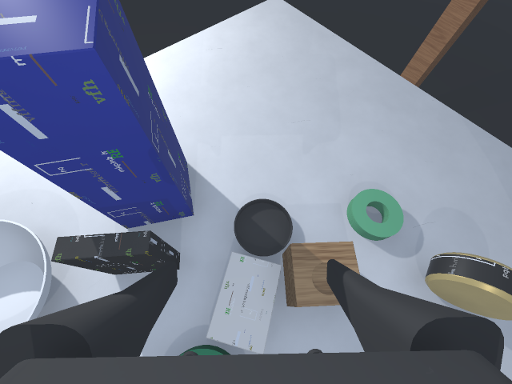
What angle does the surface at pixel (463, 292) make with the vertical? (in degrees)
About 0°.
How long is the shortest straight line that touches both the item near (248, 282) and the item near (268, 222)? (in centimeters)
About 0.5 cm.
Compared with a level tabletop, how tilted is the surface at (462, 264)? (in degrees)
About 52°.
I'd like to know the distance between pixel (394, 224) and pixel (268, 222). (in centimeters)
About 17.0 cm.
